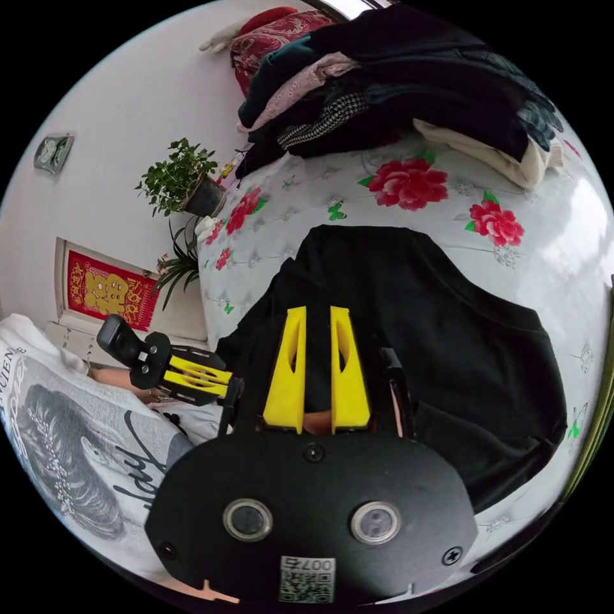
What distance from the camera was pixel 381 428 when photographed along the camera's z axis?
0.172 feet

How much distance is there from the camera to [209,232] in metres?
0.819

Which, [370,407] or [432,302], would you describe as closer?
[370,407]

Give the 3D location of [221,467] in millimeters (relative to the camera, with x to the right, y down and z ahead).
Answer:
(-25, 47, 37)

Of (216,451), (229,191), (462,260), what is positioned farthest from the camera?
(229,191)

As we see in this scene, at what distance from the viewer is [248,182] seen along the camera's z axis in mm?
750

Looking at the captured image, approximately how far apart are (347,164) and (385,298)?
0.395 m

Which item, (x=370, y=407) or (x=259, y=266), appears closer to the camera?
(x=370, y=407)

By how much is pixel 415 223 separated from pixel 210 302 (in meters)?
0.610

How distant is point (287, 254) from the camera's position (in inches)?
15.73

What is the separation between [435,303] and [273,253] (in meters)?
0.363

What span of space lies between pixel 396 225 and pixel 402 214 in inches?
1.04

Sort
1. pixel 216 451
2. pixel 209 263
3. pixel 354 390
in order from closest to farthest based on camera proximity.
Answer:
pixel 216 451, pixel 354 390, pixel 209 263

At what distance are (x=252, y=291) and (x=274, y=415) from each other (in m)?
0.406

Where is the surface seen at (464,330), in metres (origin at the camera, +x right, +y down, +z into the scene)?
(0.190, 0.026, 0.169)

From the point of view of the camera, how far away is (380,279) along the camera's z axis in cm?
24.7

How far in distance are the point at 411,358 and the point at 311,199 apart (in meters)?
0.420

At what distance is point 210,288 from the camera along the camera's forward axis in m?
0.600

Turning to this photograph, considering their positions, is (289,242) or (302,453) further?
(289,242)

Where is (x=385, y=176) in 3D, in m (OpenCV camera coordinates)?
(0.165, -0.272, 0.304)

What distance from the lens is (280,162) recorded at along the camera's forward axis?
0.622m

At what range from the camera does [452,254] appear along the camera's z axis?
0.209 metres

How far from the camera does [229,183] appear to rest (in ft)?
3.045
